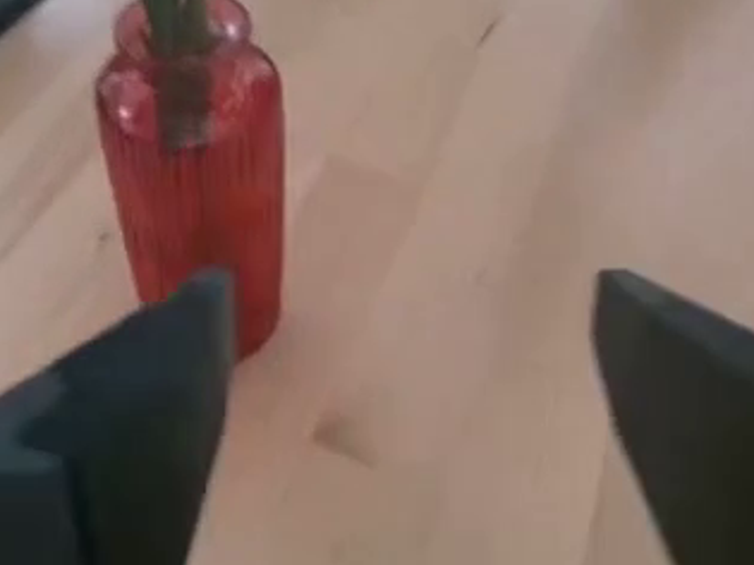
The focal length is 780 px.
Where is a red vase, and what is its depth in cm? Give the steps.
Location: (199, 173)
Endpoints: (111, 183), (283, 172)
Apparent size = √((283 - 111)² + (183 - 172)²) = 172 px
Actual size ≈ 5.1 cm
Distance = focal length × actual size / apparent size = 780 × 5.1 / 172 = 23.1 cm
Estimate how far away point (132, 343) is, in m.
0.08
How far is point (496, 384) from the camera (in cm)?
28.0
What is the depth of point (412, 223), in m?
0.33
